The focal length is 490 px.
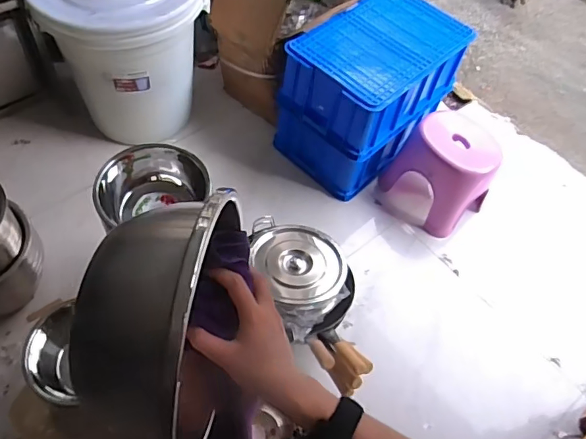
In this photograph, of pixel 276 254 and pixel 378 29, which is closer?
pixel 276 254

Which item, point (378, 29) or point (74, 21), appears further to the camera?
point (378, 29)

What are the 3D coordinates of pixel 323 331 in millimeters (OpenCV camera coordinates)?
(87, 321, 1405)

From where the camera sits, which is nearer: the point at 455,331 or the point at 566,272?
the point at 455,331

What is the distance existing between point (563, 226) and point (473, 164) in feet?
1.684

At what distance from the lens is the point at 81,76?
5.430 ft

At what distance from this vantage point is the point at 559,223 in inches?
75.33

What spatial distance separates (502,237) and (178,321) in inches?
69.20

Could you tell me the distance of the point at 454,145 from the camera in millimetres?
1704

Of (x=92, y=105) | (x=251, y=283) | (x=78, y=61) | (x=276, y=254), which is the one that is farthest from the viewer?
(x=92, y=105)

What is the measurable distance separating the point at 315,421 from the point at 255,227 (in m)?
1.135

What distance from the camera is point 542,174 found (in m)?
1.975

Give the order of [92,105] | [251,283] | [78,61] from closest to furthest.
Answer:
[251,283] < [78,61] < [92,105]

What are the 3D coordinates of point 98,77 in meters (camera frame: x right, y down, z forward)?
(-0.646, -0.471, 1.594)

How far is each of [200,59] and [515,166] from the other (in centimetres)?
140.3

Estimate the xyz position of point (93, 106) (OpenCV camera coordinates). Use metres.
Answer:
(-0.729, -0.414, 1.757)

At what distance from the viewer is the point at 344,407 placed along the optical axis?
47.1 cm

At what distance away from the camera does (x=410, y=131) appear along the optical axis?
187.4cm

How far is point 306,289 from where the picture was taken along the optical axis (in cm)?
145.7

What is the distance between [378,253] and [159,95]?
98.8 centimetres

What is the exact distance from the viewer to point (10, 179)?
72.57 inches

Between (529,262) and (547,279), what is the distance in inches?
3.43

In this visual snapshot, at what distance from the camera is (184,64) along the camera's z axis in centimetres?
172.7
